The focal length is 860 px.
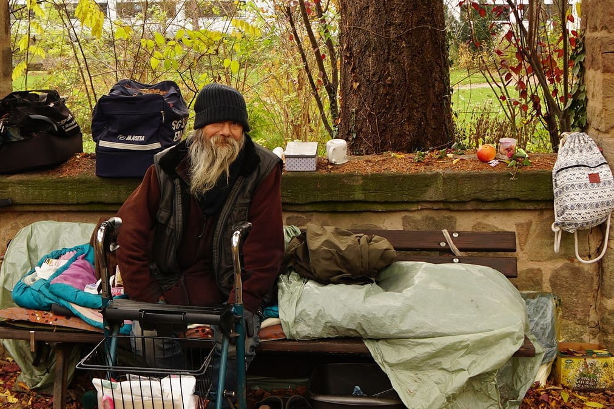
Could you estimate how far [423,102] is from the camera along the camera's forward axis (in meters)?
5.68

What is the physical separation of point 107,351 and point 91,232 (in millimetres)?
1101

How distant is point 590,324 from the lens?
4.27m

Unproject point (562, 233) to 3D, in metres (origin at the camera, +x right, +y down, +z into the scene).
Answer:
(1.24, 0.14, 4.20)

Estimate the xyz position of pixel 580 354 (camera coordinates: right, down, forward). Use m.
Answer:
(1.32, 0.72, 4.20)

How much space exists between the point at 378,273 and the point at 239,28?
287 cm

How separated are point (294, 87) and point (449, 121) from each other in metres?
2.00

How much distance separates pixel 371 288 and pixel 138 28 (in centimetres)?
607

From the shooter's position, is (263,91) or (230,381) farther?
(263,91)

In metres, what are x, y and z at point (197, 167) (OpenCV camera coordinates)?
(-0.46, -0.16, 3.61)

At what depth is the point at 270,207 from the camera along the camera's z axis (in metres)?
3.69

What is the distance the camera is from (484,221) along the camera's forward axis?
4.23 metres

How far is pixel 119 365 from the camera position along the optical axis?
4.05 metres

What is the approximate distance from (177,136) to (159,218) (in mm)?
834

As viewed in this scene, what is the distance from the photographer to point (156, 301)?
3681 mm

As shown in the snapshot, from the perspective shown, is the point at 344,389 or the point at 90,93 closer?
the point at 344,389

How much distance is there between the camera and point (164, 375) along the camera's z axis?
3.23m

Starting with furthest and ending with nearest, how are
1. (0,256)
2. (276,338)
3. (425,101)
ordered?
(425,101) > (0,256) > (276,338)

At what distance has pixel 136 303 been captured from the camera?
131 inches

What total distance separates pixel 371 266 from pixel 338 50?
10.6 feet

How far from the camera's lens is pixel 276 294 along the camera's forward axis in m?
3.78

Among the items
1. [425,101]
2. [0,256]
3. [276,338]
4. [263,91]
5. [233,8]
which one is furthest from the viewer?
[233,8]

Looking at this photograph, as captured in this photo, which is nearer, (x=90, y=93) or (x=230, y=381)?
(x=230, y=381)
